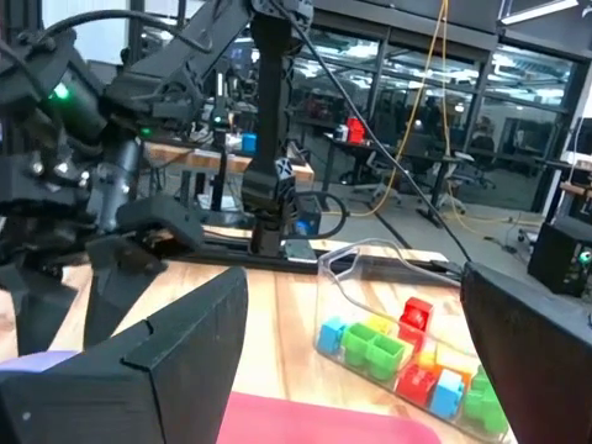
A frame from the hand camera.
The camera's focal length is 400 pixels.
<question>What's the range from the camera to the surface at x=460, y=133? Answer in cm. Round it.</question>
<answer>It's 482 cm away.</answer>
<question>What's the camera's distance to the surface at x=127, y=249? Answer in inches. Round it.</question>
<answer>The surface at x=127, y=249 sits about 12 in away.</answer>
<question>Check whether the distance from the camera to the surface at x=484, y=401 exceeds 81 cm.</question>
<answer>No.</answer>
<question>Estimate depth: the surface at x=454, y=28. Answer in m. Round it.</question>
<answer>About 4.49 m from the camera.</answer>
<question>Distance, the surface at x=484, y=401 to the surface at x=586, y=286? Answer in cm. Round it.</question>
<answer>That's roughly 337 cm.</answer>
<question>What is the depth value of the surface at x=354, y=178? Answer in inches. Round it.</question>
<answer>That's 190 in.</answer>
